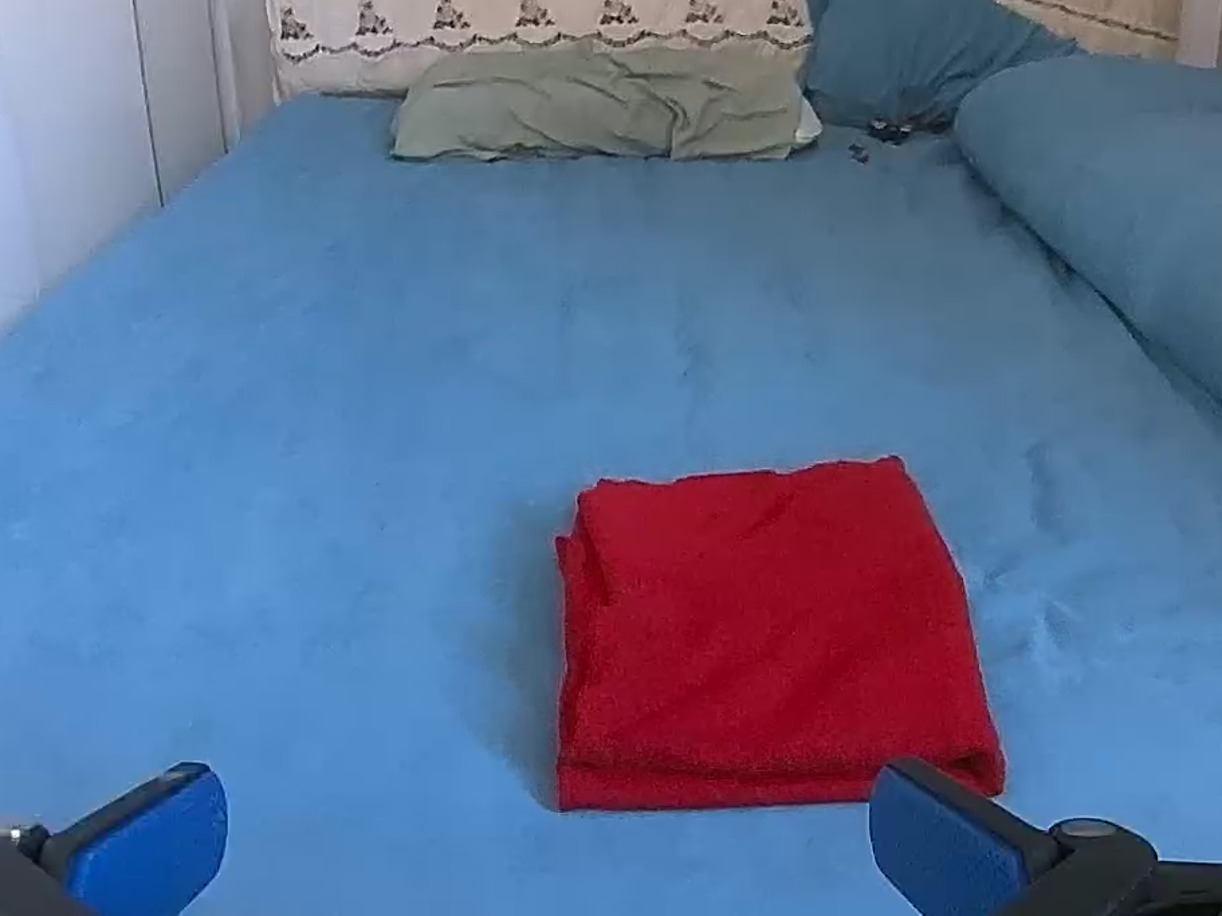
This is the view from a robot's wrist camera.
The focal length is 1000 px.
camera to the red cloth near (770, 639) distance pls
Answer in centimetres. 52.2cm.
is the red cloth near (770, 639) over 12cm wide Yep.
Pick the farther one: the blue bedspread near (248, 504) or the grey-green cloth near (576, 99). The grey-green cloth.
